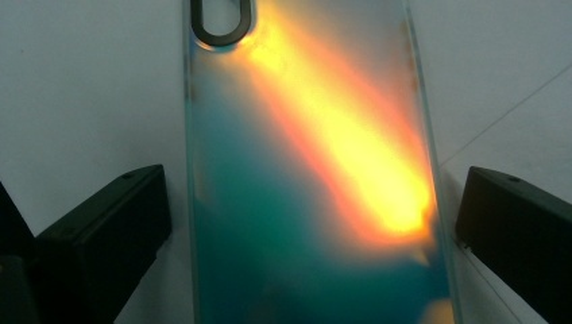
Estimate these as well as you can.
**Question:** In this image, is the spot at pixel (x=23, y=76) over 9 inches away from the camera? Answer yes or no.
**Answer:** no

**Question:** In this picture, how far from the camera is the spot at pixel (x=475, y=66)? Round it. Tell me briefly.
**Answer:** Roughly 4 inches.

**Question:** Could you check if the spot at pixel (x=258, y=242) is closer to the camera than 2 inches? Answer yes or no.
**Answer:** no

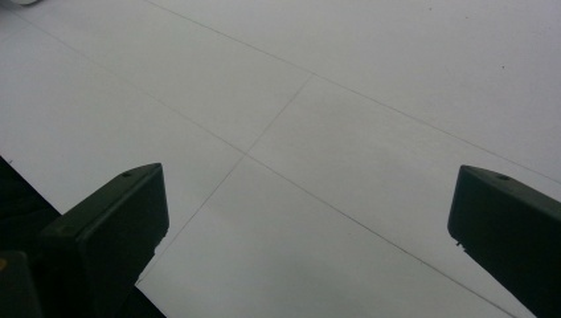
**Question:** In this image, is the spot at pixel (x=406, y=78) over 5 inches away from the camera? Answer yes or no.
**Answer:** yes

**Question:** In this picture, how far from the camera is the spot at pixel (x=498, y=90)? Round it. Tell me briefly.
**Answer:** Roughly 9 inches.

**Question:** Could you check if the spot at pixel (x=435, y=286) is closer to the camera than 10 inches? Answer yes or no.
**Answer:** yes

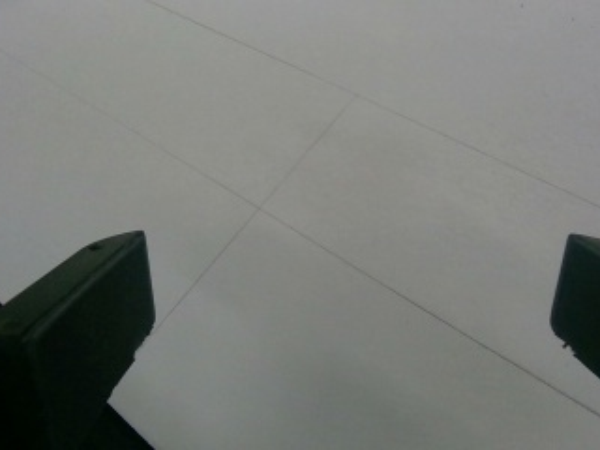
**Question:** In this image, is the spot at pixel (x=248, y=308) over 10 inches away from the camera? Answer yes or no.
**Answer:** no

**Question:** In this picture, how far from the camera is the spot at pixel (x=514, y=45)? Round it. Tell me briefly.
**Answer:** Roughly 10 inches.

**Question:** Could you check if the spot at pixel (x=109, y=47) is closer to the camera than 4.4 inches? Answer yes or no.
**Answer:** no

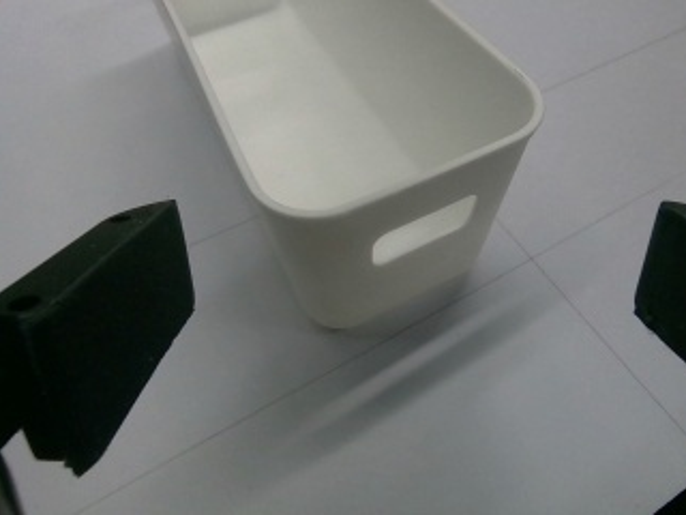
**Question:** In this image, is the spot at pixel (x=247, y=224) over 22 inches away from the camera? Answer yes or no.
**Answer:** no

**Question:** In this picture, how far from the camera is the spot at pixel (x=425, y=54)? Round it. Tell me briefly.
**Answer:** Roughly 8 inches.

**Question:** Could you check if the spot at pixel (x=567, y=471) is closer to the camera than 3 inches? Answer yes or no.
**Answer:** no

